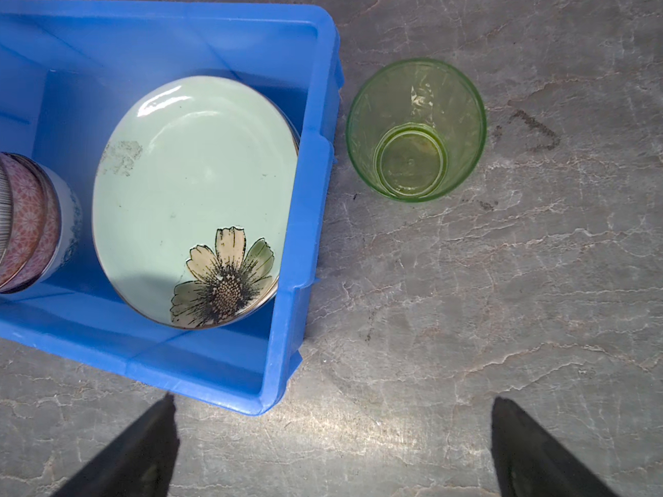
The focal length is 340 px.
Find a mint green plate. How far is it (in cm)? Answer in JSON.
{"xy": [193, 187], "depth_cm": 30.1}
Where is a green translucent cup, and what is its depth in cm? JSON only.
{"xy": [390, 152], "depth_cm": 29.8}
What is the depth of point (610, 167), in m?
0.266
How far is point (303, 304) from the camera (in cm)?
27.5
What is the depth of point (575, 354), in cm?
26.3
